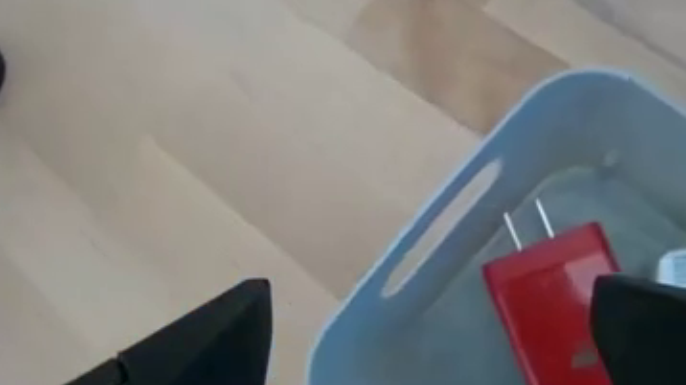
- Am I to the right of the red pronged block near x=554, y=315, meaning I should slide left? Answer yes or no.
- No.
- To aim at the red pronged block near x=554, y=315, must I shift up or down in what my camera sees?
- Down.
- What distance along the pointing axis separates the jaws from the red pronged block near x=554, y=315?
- 9.4 centimeters.
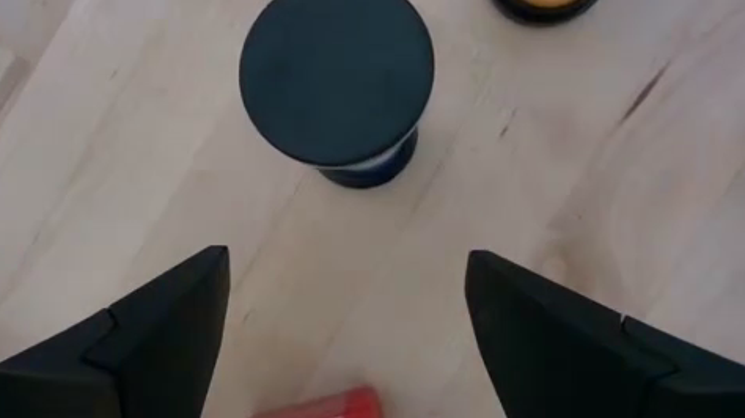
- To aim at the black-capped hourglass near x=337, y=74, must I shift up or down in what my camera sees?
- Up.
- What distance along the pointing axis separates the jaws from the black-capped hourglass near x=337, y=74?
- 2.4 centimeters.
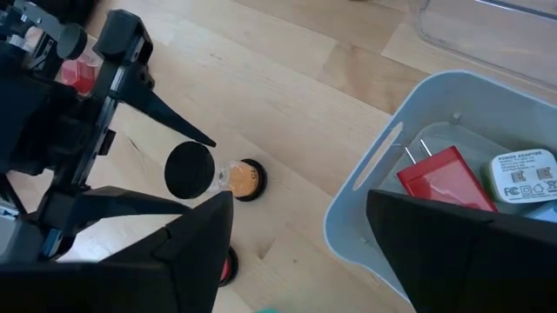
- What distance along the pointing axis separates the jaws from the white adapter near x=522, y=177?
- 6.3 centimeters.
